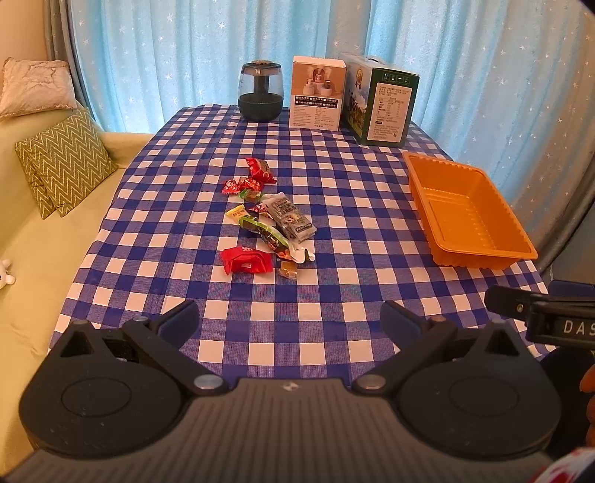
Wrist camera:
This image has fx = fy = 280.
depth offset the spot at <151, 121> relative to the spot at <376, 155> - 526 mm
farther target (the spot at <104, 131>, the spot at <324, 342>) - the spot at <104, 131>
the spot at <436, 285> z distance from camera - 361 mm
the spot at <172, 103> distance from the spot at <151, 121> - 182 mm
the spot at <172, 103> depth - 1040 mm
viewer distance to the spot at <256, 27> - 765 mm
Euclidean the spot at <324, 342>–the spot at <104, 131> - 1538 mm
